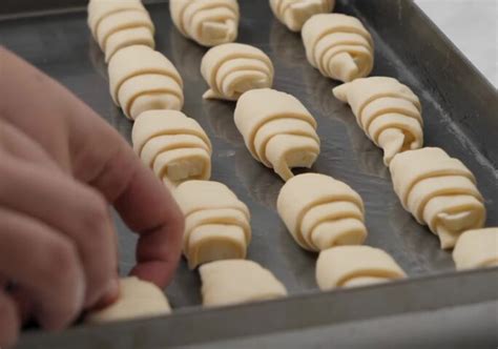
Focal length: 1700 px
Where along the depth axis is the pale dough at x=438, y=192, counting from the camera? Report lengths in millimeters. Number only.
783
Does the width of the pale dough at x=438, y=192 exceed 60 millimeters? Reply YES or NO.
NO.
